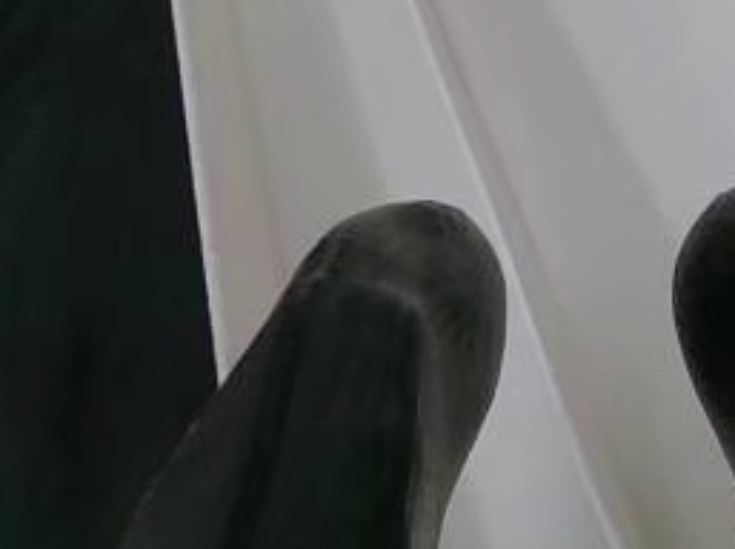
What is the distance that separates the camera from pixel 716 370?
93 millimetres

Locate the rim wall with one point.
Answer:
[536, 198]

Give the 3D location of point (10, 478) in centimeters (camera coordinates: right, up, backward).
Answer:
(-7.1, -4.0, -24.9)

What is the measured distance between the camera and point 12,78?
13.87 inches

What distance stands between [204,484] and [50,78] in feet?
0.963

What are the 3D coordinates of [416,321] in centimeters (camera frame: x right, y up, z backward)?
(0.3, -0.3, -7.7)

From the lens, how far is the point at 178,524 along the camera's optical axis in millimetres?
65

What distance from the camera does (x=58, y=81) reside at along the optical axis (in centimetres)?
33.5

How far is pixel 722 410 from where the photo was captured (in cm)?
9.4

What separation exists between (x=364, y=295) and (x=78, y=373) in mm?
189

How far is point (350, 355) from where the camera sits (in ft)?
0.236

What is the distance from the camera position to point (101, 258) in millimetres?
275

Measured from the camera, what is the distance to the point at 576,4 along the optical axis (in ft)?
0.659
